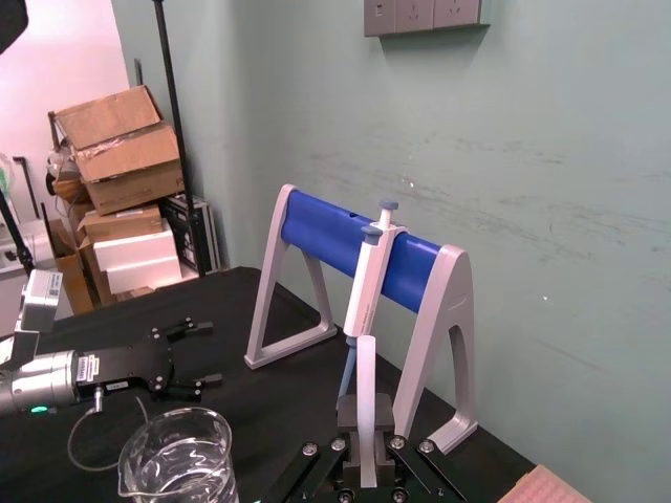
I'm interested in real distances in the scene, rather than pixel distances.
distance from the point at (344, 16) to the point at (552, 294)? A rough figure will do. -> 28 inches
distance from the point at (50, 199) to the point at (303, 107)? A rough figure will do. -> 72 inches
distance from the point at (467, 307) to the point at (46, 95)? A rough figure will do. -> 96 inches
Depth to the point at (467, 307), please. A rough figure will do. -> 16 inches
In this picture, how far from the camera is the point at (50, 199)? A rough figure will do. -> 87 inches
